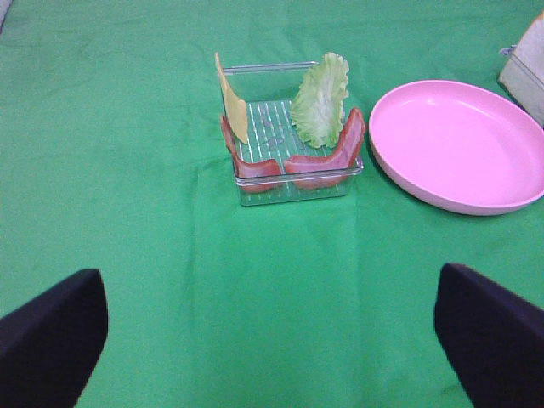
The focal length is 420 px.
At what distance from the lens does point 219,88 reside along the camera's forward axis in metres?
0.575

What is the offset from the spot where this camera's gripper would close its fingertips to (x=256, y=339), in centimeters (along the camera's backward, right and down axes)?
(-23.8, -1.2, 10.0)

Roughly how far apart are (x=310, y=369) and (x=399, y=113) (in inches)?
13.44

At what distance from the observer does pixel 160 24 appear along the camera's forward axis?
67.2 centimetres

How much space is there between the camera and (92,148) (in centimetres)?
49.2

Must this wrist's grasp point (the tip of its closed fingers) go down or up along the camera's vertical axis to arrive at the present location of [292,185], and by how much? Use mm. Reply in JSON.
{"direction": "up", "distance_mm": 31}

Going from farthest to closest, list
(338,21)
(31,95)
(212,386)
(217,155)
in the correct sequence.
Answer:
(338,21) > (31,95) > (217,155) > (212,386)

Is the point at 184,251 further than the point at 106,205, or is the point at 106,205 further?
the point at 106,205

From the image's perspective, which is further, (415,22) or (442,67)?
(415,22)

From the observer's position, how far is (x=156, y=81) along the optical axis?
1.900 feet

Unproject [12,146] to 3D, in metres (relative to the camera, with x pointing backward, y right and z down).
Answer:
(-0.487, -0.297, -0.044)

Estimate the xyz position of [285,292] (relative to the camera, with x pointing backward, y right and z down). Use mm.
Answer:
(-388, 14, 99)

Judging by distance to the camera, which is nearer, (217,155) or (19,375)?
(19,375)

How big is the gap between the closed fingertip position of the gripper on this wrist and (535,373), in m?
0.065

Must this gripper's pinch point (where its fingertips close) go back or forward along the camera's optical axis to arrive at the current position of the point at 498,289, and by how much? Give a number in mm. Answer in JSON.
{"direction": "back", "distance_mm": 19}

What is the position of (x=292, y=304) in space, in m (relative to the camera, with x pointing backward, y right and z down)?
(-0.381, 0.020, 0.108)

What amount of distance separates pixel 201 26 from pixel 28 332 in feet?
2.157

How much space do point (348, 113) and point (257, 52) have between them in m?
0.181

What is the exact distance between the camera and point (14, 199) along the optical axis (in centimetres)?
44.0

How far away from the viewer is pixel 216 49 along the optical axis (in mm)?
634

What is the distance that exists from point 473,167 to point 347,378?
293mm

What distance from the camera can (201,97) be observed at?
561 millimetres

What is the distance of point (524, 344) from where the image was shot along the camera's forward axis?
0.277 ft

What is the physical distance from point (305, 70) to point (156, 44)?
244 mm

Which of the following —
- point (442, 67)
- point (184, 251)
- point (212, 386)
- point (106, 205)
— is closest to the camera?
point (212, 386)

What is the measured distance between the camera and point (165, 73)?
591 mm

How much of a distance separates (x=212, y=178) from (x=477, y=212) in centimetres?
28.3
